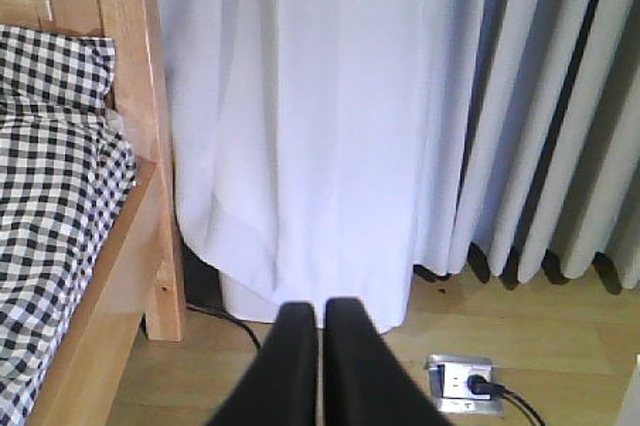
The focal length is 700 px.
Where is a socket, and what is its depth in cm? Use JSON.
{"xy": [449, 371], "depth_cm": 126.1}
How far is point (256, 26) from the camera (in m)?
1.043
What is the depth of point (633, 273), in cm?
143.6
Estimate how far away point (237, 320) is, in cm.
137.4
